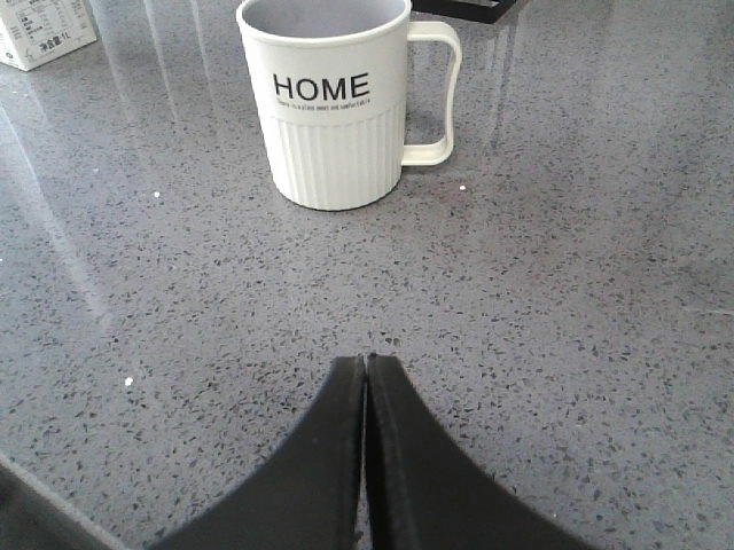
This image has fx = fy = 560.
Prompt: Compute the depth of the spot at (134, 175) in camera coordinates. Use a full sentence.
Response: From the lens, the spot at (134, 175) is about 344 millimetres away.

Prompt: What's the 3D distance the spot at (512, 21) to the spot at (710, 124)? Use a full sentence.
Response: The vector from the spot at (512, 21) to the spot at (710, 124) has a length of 199 millimetres.

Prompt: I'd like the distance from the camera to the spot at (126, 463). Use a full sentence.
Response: The distance from the camera to the spot at (126, 463) is 212 millimetres.

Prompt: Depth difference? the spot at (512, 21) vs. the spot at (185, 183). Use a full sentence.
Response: The distance from the camera to the spot at (512, 21) minus the distance to the spot at (185, 183) comes out to 153 millimetres.

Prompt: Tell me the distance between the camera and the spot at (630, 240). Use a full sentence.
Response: The range from the camera to the spot at (630, 240) is 287 millimetres.

